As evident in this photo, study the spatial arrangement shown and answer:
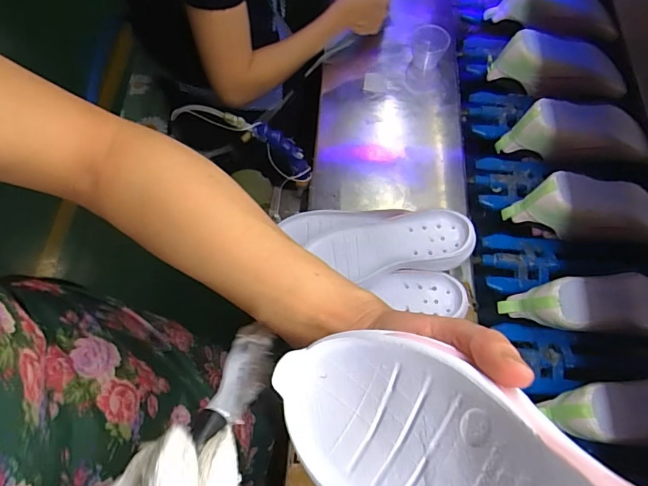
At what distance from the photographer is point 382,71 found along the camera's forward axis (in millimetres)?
762

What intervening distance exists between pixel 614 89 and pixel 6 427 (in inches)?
33.56

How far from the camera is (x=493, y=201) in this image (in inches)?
27.19

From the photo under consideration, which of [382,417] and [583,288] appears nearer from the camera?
[382,417]

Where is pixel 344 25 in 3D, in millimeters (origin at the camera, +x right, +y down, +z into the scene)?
(32, -346, 709)

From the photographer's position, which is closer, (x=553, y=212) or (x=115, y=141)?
(x=115, y=141)

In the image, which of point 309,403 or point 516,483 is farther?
point 309,403

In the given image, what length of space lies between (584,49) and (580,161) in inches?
6.87

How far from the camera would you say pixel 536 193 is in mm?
604

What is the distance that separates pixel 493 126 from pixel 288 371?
62.4 cm

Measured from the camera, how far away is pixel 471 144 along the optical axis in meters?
0.749

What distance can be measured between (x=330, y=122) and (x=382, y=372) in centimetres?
57.7

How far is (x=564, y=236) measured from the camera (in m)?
0.640

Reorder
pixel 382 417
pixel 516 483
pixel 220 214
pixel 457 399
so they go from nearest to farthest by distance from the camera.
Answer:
pixel 516 483
pixel 457 399
pixel 382 417
pixel 220 214

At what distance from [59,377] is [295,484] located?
1.048ft

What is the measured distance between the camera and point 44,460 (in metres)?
0.241

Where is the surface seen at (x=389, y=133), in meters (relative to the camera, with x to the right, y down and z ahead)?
(0.104, -0.173, 0.709)

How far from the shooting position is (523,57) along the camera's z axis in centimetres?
68.3

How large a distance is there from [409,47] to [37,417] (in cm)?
72.8

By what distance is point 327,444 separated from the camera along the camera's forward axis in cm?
24.0

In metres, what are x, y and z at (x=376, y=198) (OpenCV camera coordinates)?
(0.078, -0.067, 0.668)

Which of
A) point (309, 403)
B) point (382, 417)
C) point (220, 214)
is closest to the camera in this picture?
point (382, 417)

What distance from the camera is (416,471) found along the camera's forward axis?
0.203 meters
